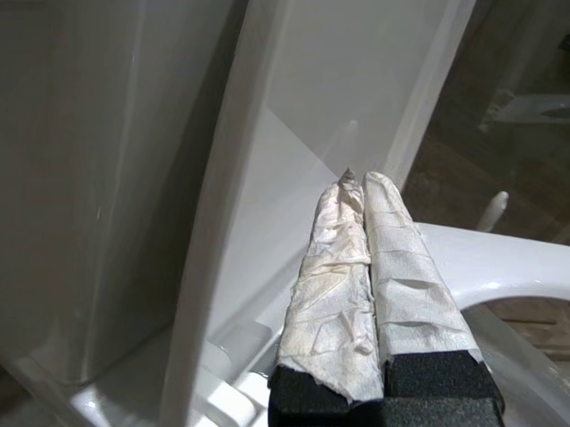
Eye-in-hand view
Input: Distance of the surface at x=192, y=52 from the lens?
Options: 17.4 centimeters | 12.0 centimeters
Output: 17.4 centimeters
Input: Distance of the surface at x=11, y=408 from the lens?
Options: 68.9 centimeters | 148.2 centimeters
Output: 68.9 centimeters
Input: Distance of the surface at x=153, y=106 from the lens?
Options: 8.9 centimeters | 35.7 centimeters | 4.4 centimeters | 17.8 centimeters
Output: 17.8 centimeters
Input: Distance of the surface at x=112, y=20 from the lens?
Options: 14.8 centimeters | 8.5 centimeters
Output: 14.8 centimeters
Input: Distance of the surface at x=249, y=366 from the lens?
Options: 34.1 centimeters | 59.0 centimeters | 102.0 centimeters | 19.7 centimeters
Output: 34.1 centimeters
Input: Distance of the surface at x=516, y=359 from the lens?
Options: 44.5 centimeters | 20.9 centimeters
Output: 44.5 centimeters
